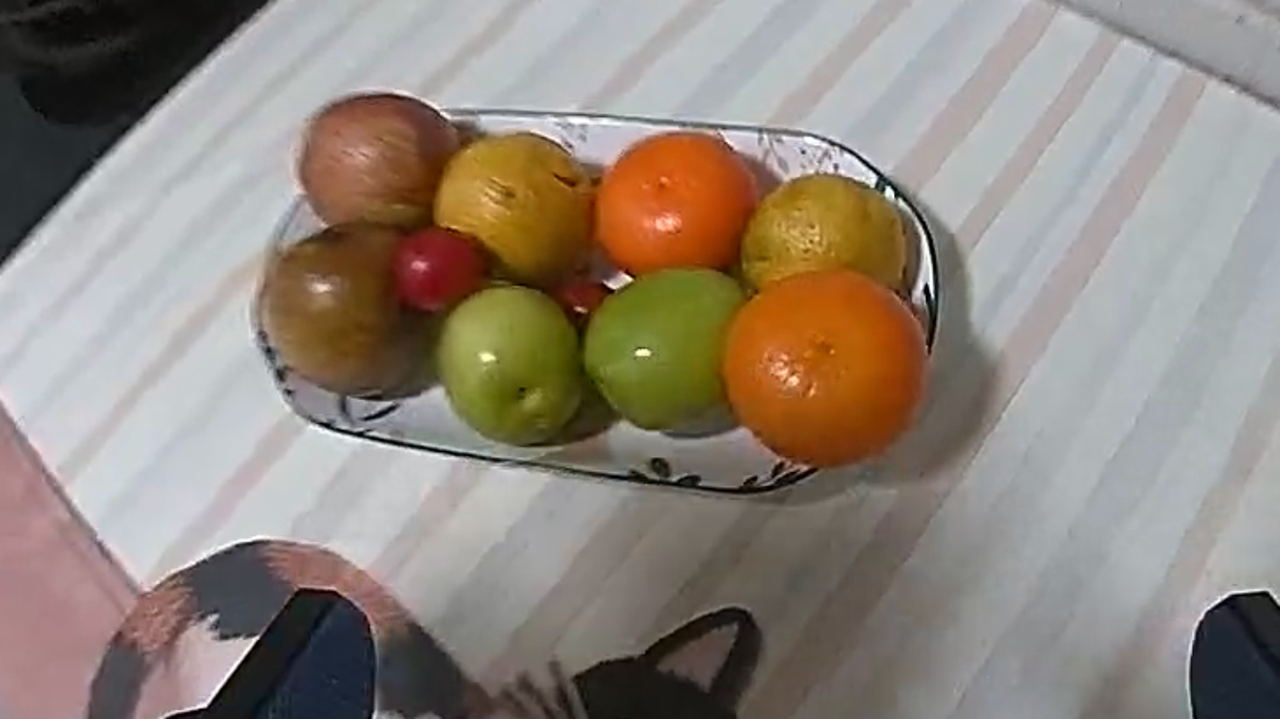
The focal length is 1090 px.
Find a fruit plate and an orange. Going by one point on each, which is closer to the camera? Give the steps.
Fruit plate: at (430, 428), depth ≈ 38.6 cm
Orange: at (830, 356), depth ≈ 32.6 cm
Depths: 32.6 < 38.6
Closer to the camera: orange
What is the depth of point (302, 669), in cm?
9.7
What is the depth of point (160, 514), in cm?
39.5
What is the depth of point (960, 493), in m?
0.382
